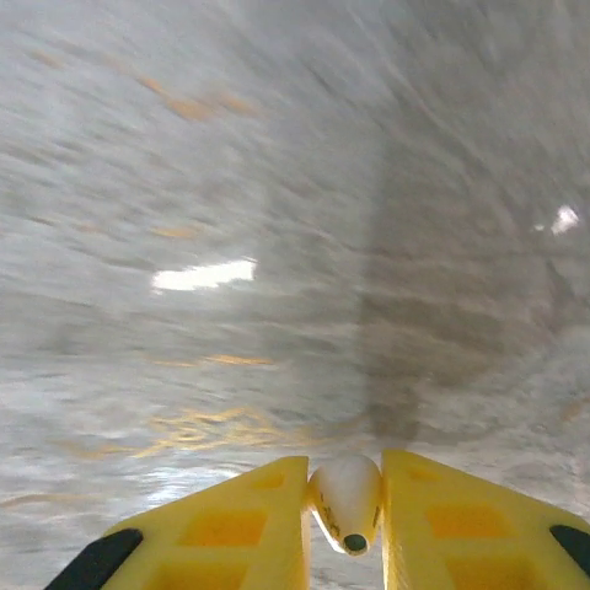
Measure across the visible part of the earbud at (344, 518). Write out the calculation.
Physical size ≈ 1.8 cm
Endpoints: (344, 457), (344, 552)
Apparent size = 552 − 457 = 95 px
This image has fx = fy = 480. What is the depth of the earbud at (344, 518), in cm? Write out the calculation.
Distance from the camera = focal length × physical size ÷ apparent size = 480 × 1.8 ÷ 95 = 9.1 cm
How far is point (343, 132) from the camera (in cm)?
6.9
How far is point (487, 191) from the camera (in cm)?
7.1
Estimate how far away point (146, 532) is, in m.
0.064
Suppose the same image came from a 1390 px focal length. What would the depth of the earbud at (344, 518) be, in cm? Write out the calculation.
Distance from the camera = focal length × physical size ÷ apparent size = 1390 × 1.8 ÷ 95 = 26.3 cm
